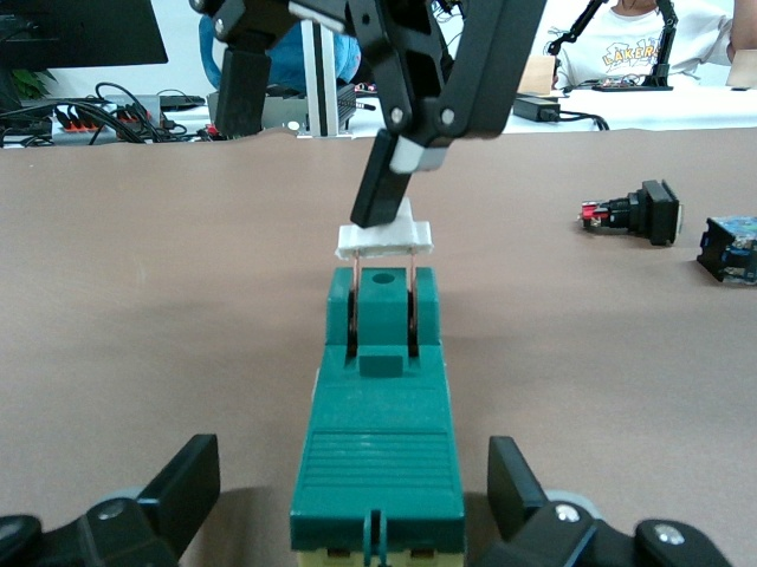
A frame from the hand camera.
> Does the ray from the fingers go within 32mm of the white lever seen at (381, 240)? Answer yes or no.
No
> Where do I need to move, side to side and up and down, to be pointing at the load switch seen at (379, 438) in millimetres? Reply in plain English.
Needs 10mm right and 23mm up to point at the load switch seen at (379, 438).
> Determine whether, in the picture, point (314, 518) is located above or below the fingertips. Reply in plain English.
Point (314, 518) appears below the fingertips in the picture.
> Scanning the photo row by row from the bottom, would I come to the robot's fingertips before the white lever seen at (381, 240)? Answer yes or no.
Yes.
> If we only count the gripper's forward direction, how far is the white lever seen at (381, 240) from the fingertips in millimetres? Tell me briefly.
Around 37mm forward.
